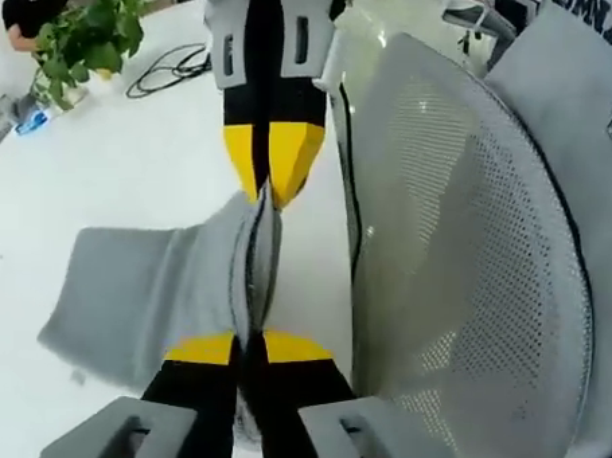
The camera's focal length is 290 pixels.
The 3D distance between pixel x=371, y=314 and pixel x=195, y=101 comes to 0.469m.
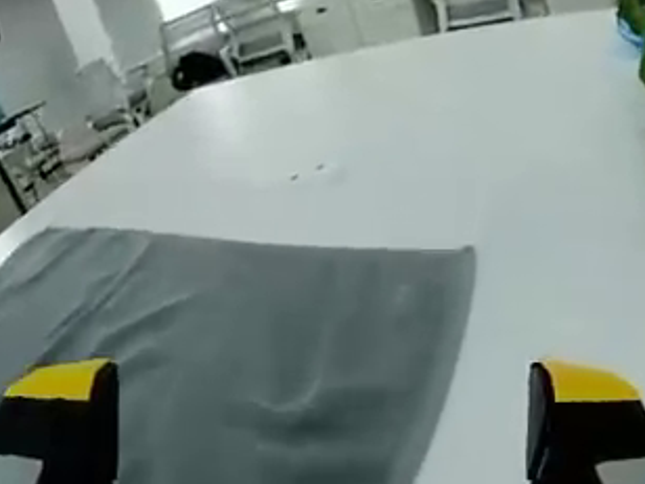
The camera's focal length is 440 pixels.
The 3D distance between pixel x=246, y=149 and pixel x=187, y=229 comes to 0.209m.
